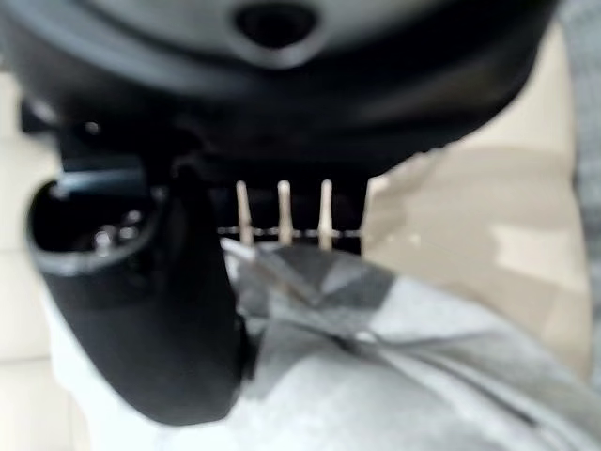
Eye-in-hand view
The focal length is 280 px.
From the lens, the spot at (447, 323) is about 4.1 inches away.
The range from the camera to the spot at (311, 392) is 3.7 inches.
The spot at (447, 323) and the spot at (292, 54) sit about 4.0 inches from each other.
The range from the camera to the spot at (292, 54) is 1.7 inches.
